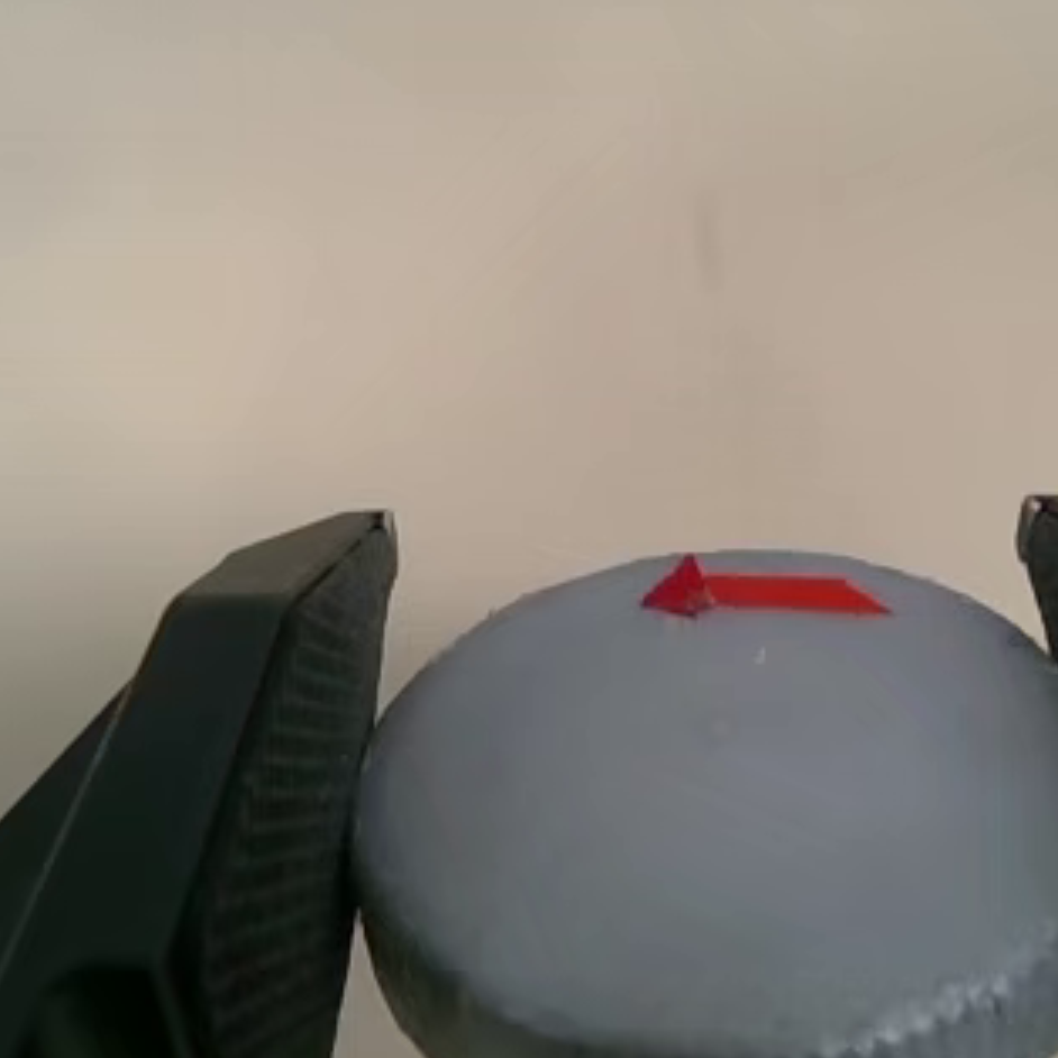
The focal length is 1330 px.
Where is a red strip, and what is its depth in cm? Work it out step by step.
Location: (685, 587)
Edge pixels: (655, 586), (857, 586)
Apparent size = 857 - 655 = 202 px
True size ≈ 1.4 cm
Depth = focal length * true size / apparent size = 1330 * 1.4 / 202 = 9.2 cm
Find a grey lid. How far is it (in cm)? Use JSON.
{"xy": [739, 891], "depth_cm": 6.9}
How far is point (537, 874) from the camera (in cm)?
7.2
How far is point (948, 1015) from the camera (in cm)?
6.4
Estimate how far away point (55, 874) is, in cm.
6.1
